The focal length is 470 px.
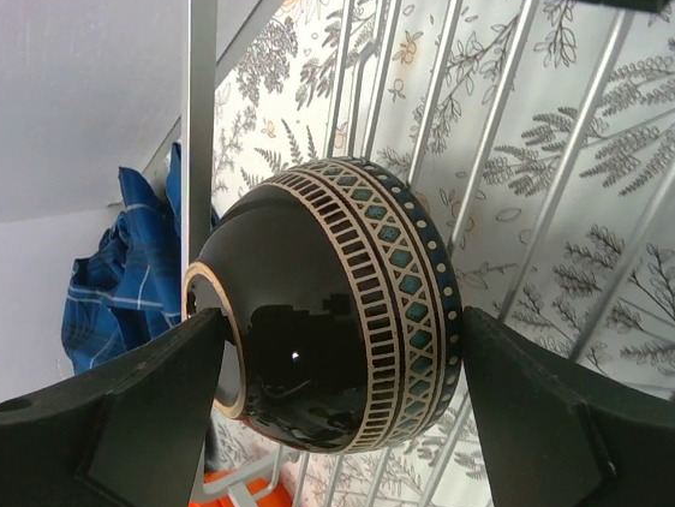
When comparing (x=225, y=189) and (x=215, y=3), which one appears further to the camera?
(x=225, y=189)

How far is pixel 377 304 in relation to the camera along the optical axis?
0.421 ft

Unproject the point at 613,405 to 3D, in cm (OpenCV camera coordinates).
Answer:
(4.4, 2.4, 7.4)

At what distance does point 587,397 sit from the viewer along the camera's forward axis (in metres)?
0.078

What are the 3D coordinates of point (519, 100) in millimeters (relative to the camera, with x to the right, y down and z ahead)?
(65, -55, 166)

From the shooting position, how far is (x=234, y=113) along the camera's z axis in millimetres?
346

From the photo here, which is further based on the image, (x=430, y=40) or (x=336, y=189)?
(x=430, y=40)

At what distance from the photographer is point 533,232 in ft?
0.542

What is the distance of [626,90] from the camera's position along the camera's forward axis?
138mm

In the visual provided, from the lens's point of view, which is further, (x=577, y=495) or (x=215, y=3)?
(x=215, y=3)

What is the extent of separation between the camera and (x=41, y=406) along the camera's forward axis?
7.4cm

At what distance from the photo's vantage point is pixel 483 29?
17.3cm

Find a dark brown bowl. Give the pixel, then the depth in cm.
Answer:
(324, 314), 12.8 cm

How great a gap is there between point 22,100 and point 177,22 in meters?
0.137

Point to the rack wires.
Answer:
[550, 209]

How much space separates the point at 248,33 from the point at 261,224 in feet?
0.729

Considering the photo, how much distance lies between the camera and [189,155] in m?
0.170

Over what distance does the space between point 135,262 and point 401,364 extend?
1.556 feet

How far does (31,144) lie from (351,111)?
1.108 feet
